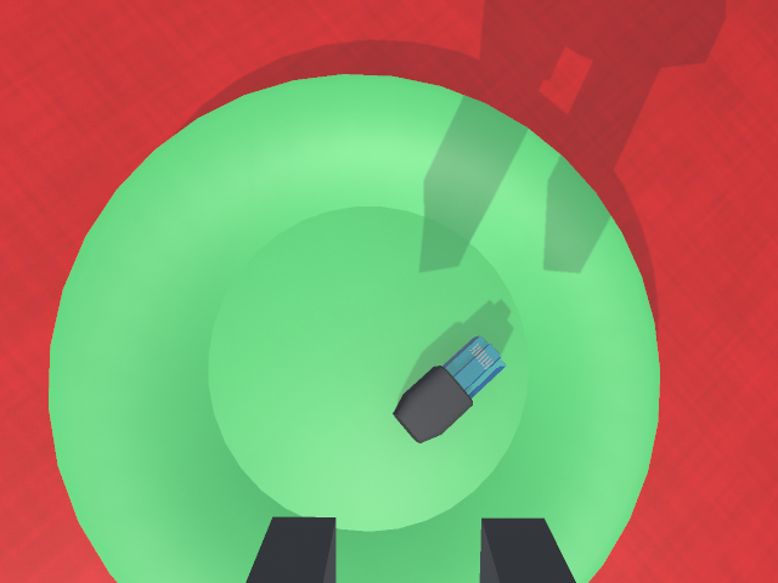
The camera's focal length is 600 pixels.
How far forward until the jaws are level with the plug?
Answer:
About 6.6 centimeters.
how far left-right is the plate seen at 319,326 relative to the hand
Answer:
Left by 2.5 centimeters.
Estimate the left/right move needed to align the gripper with the plug.
Answer:
Right by 1.3 centimeters.
How far is it from the fingertips to point 51,271?
Answer:
About 13.1 centimeters.
Across and up/down, how far is point 252,394 from where the TCP is pointing?
Answer:
Left by 4.3 centimeters, then up by 1.3 centimeters.
Is moving up or moving down in the wrist cam view what aims the gripper at the plug?
Answer:
Up.
